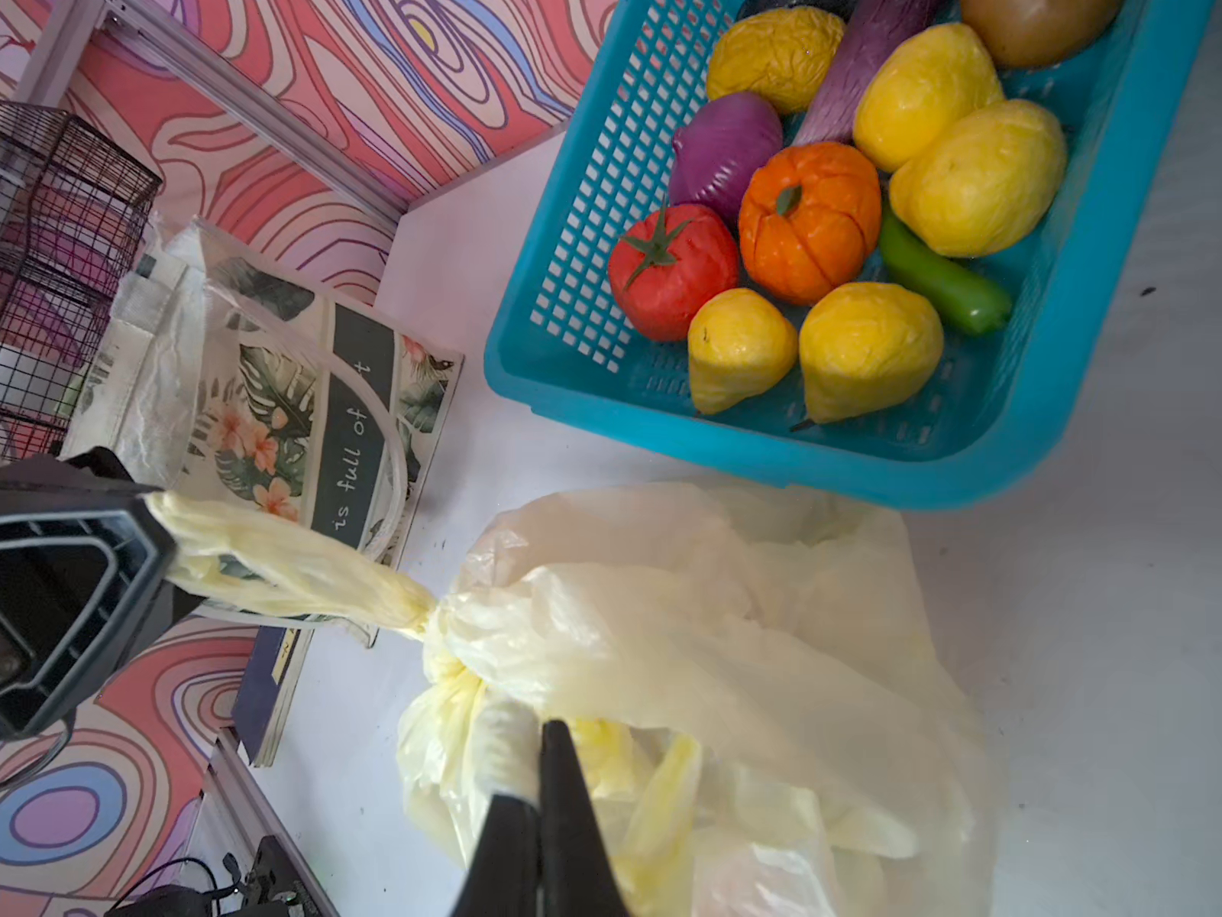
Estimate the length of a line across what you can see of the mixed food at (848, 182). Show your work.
Actual size ≈ 17.9 cm
Edges: (690, 121), (1011, 245)
Apparent size = √((1011 − 690)² + (245 − 121)²) = 344 px
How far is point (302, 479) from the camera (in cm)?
39.2
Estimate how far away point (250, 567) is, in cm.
13.5
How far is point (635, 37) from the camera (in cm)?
33.1
